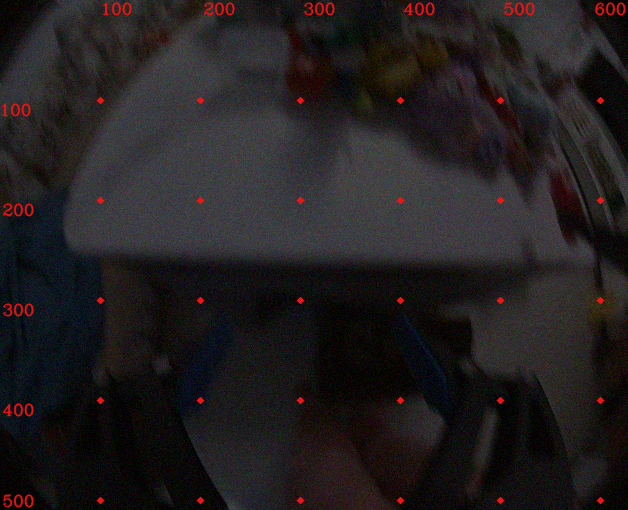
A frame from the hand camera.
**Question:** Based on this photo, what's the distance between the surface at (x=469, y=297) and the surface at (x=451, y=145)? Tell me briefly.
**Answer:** Roughly 40.7 cm in a straight line.

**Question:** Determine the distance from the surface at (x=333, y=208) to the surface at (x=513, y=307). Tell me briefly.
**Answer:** Roughly 126.9 cm in a straight line.

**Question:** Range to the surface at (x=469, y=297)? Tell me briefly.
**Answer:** The surface at (x=469, y=297) sits about 46.1 cm away.

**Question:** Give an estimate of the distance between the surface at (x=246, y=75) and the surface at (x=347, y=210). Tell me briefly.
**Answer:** Roughly 18.6 cm.

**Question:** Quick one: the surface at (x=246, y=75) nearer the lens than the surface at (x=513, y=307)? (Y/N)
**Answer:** Y

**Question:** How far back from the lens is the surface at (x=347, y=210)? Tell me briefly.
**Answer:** It's 17.0 cm away.

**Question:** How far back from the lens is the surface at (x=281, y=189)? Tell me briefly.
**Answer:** It's about 17.1 cm away.

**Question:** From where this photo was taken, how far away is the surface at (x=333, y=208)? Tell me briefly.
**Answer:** It's about 17.0 cm away.

